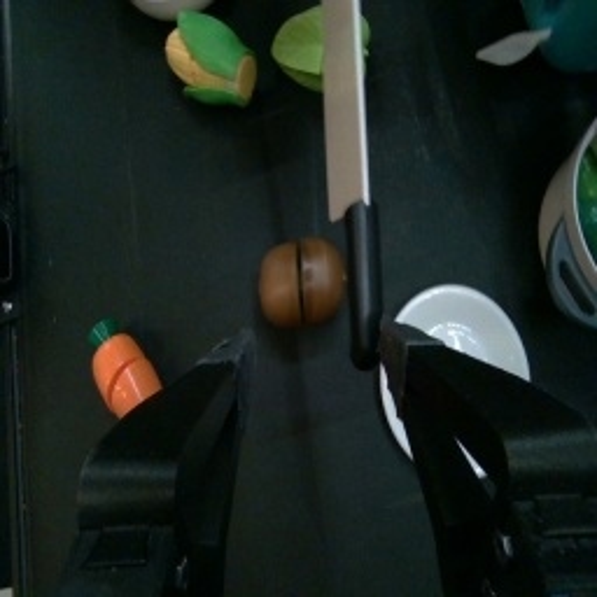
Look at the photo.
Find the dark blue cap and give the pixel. I'd need a view that shows the dark blue cap, and this one doesn't.
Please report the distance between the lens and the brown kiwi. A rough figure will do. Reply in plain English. About 24 cm from the camera.
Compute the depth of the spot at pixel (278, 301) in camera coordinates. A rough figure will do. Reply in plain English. About 25 cm from the camera.
